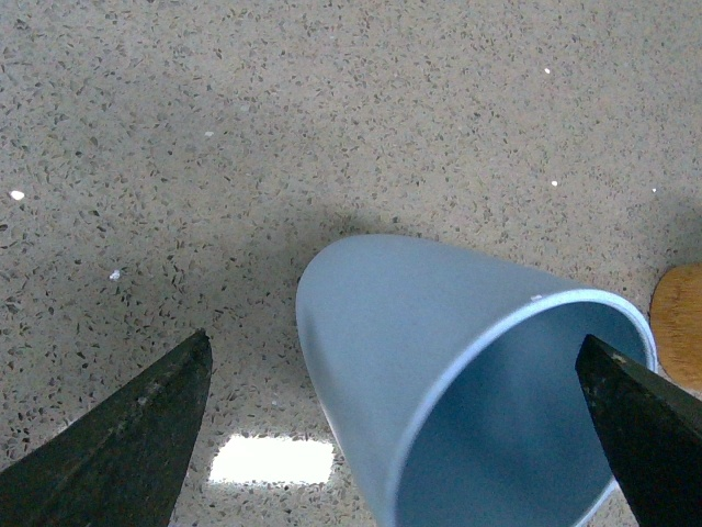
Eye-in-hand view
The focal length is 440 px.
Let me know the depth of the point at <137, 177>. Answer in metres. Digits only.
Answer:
0.17
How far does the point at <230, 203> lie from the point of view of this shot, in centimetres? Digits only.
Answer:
18
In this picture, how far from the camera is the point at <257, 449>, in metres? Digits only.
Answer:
0.18
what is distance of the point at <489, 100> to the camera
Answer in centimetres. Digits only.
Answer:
24
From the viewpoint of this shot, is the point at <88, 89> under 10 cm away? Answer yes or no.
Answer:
No.
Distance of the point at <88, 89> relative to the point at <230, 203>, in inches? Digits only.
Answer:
3
